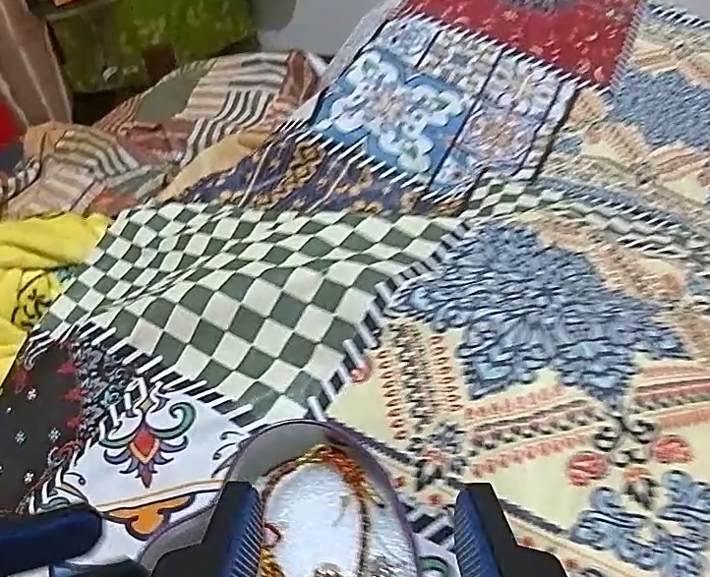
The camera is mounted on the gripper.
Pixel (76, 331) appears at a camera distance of 11.8 inches.
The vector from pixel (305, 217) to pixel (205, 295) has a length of 3.1 inches.
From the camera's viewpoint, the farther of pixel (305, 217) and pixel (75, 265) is pixel (75, 265).
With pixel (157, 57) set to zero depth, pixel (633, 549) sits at -39.9 inches.
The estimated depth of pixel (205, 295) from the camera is 11.6 inches.
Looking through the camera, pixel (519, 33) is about 22.9 inches away.
